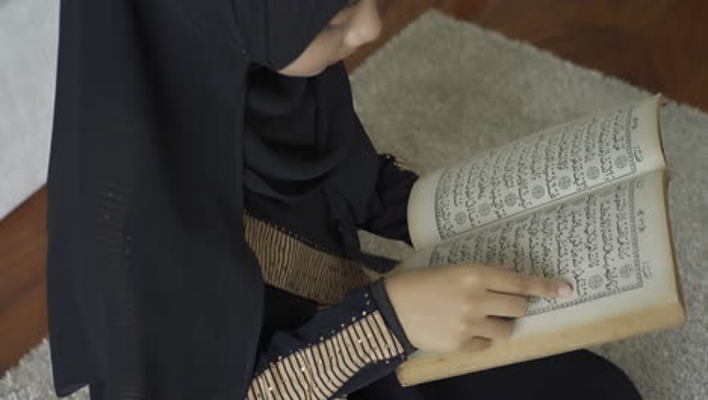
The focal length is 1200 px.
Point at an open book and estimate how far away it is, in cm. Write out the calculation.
Pixel: (558, 234)
Edge pixels: (398, 367), (664, 176)
Size in the image = √((664 - 398)² + (367 - 176)²) = 327 px
Real size ≈ 27.0 cm
Depth = focal length · real size / size in the image = 1200 · 27.0 / 327 = 99.1 cm
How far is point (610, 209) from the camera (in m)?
0.961
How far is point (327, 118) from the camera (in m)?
1.087
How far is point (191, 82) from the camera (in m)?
0.937
